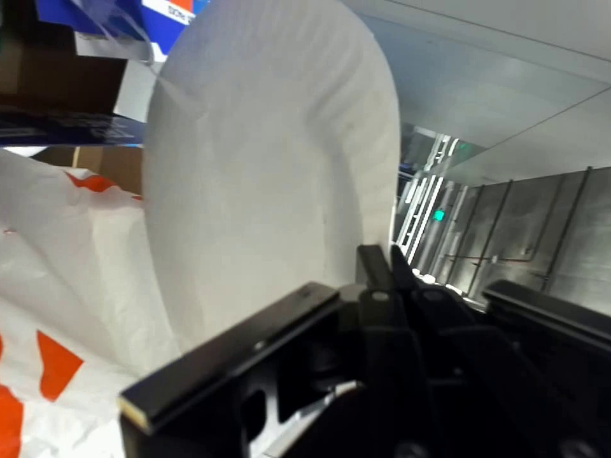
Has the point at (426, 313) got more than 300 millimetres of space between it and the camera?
No.
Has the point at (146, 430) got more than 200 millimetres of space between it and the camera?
No.
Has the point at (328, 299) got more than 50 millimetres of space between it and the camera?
Yes.
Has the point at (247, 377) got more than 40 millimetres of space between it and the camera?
Yes.
